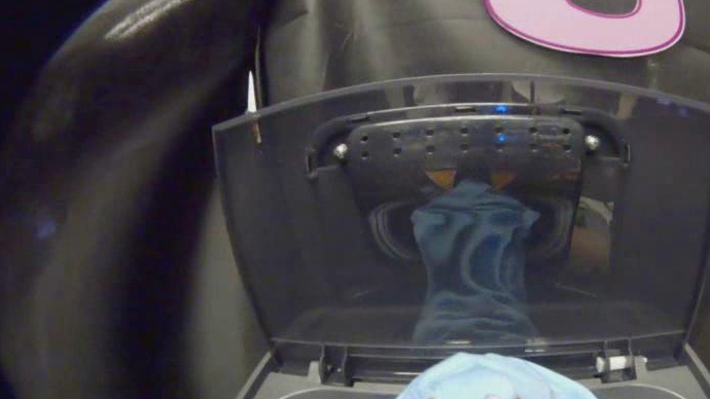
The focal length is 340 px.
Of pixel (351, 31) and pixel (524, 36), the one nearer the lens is pixel (524, 36).
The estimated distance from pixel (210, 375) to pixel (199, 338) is 2 in.
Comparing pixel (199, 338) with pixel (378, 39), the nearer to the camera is pixel (199, 338).
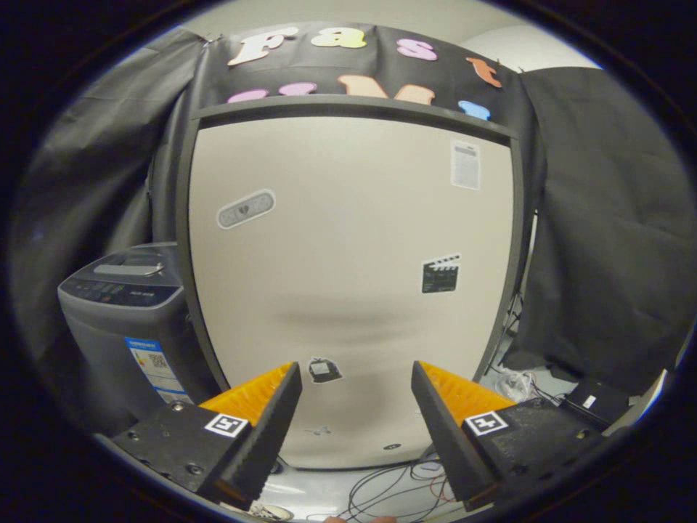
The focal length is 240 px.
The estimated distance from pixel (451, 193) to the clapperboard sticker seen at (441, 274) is 4 in.
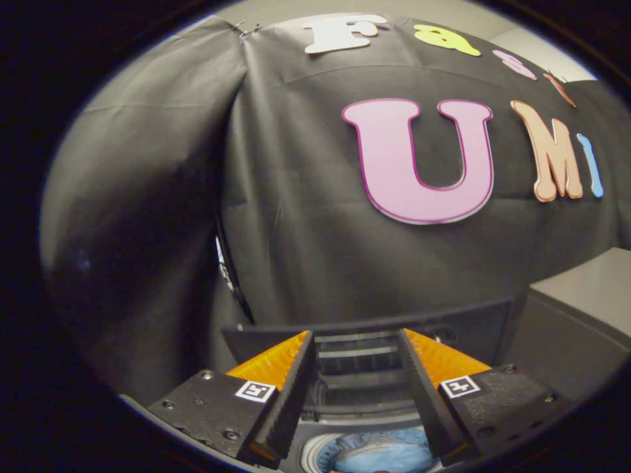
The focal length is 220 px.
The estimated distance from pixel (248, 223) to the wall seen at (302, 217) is 4 in.
